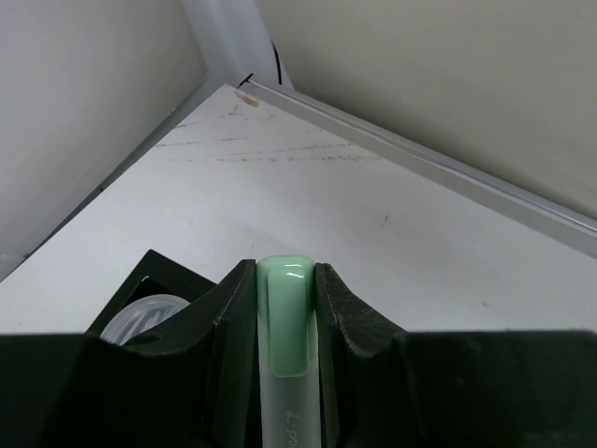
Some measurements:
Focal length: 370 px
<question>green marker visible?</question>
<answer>Yes.</answer>
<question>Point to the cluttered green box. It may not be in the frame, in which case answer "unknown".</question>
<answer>unknown</answer>
